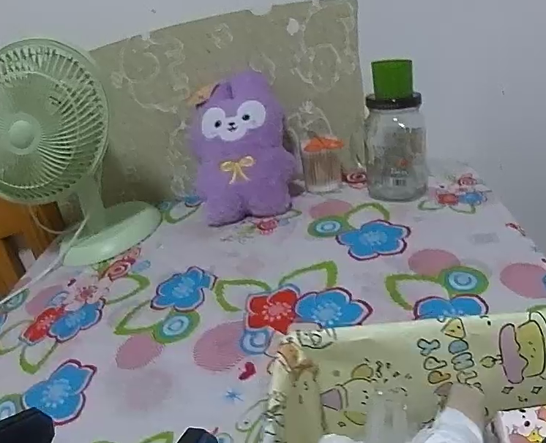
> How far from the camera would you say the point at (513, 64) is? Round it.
63 cm
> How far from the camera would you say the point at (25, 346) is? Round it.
47 cm
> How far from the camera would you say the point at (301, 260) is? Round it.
50 cm
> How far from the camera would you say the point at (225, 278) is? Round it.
50 cm
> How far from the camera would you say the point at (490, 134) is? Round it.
68 cm
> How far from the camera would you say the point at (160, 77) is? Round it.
69 cm
